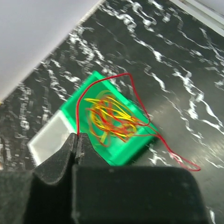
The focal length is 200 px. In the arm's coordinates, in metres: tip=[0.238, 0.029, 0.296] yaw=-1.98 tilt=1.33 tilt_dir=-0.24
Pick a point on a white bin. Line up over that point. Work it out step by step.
White bin: pixel (46, 142)
Going straight down, the gripper lands at: (171, 174)
Offset right in the picture ≈ -0.270 m
Offset up in the picture ≈ 0.091 m
Picture right, in the arm's axes = (cos(yaw), sin(yaw)) = (cos(-1.98), sin(-1.98)) = (-0.398, -0.917)
Picture up, in the arm's axes = (-sin(yaw), cos(yaw)) = (0.917, -0.398)
Move = offset right × picture right + offset up × picture up = -0.270 × (-0.398, -0.917) + 0.091 × (0.917, -0.398) = (0.191, 0.211) m
Target = tip + move = (0.238, 0.029) + (0.191, 0.211) = (0.429, 0.240) m
Distance to move = √(0.191² + 0.211²) = 0.285 m
Lined up before moving (within 0.02 m)? 0.285 ≥ 0.02, so no
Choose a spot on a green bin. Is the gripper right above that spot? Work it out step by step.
Green bin: pixel (114, 156)
Going straight down, the gripper lands at: (171, 174)
Offset right in the picture ≈ -0.089 m
Offset up in the picture ≈ 0.036 m
Picture right, in the arm's axes = (cos(yaw), sin(yaw)) = (cos(-1.98), sin(-1.98)) = (-0.398, -0.917)
Picture up, in the arm's axes = (-sin(yaw), cos(yaw)) = (0.917, -0.398)
Move = offset right × picture right + offset up × picture up = -0.089 × (-0.398, -0.917) + 0.036 × (0.917, -0.398) = (0.068, 0.067) m
Target = tip + move = (0.238, 0.029) + (0.068, 0.067) = (0.306, 0.096) m
Distance to move = √(0.068² + 0.067²) = 0.095 m
Lined up (within 0.02 m)? 0.095 ≥ 0.02, so no
